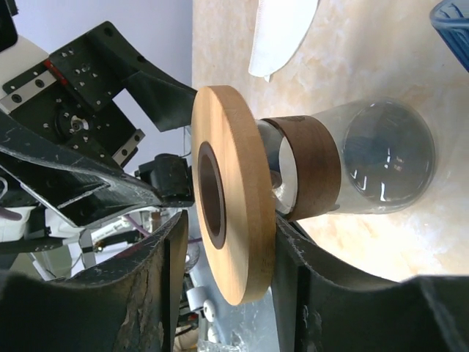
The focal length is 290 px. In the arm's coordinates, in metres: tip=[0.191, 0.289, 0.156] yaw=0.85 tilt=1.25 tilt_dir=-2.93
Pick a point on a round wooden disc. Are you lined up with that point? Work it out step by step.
Round wooden disc: pixel (235, 202)
Where the gripper would land if lowered vertically: (307, 204)
Offset right in the picture ≈ 0.025 m (as if seen from straight overhead; perspective puts the point's pixel left of the landing spot)
Offset up in the picture ≈ 0.018 m
Picture right, in the arm's axes = (cos(yaw), sin(yaw)) = (cos(0.85), sin(0.85)) = (0.660, 0.751)
Picture up, in the arm's axes = (-sin(yaw), cos(yaw)) = (-0.751, 0.660)
Move = offset right × picture right + offset up × picture up = 0.025 × (0.660, 0.751) + 0.018 × (-0.751, 0.660) = (0.003, 0.031) m
New position = tip + move = (0.191, 0.289) + (0.003, 0.031) = (0.194, 0.320) m
Distance to move = √(0.003² + 0.031²) = 0.031 m
Lined up (within 0.02 m)? 0.031 ≥ 0.02, so no
